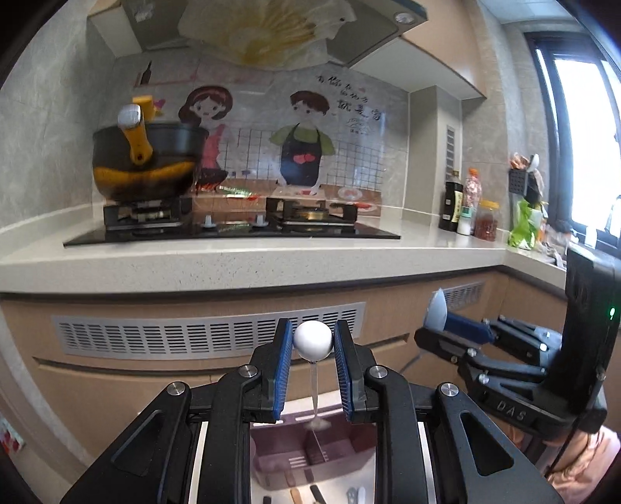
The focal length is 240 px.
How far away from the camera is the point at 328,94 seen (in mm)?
811

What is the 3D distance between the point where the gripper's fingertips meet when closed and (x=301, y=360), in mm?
343

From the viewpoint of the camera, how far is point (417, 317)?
512mm

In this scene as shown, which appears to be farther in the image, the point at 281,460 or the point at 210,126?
the point at 210,126

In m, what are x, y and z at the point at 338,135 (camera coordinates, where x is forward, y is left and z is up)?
(0.886, -0.111, 0.522)

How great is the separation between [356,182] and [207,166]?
2.007ft

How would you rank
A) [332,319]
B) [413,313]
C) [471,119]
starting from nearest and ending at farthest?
[332,319]
[413,313]
[471,119]

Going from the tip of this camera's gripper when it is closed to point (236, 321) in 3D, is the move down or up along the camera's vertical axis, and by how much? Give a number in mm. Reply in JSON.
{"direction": "down", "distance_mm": 58}

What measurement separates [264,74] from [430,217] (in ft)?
3.003

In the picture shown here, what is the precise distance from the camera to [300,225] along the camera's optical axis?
56.0cm

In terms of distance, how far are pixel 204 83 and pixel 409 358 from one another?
3.692 ft

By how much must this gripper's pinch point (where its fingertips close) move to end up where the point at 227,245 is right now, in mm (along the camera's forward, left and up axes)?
(179, 114, 57)

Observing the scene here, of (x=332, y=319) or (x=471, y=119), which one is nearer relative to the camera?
(x=332, y=319)

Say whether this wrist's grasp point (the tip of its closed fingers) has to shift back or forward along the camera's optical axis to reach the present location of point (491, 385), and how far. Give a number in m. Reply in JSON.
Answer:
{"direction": "back", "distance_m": 0.038}

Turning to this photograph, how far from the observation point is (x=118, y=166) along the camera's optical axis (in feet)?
1.065

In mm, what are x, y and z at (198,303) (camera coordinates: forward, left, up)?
(317, 166, -61)

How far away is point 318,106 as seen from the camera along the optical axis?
0.817 metres

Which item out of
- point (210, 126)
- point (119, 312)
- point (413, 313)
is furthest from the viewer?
point (210, 126)

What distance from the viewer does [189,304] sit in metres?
0.313

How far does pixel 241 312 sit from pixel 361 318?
226 mm

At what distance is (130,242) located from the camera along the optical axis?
0.290 metres

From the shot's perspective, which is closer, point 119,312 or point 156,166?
point 119,312

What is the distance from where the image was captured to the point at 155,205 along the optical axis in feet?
1.447

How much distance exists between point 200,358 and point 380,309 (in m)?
0.345

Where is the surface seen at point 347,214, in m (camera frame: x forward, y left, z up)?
(0.613, -0.095, 0.125)

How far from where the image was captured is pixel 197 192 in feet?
2.505

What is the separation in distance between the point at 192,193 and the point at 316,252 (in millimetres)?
646
